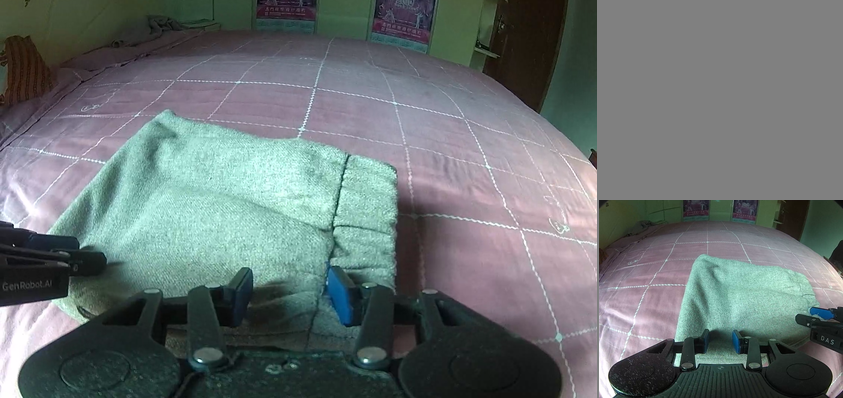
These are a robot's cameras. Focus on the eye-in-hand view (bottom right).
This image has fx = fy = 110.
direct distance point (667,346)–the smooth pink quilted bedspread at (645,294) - 9 inches
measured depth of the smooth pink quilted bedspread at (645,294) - 10 inches
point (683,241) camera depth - 19 inches
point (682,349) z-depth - 3 inches
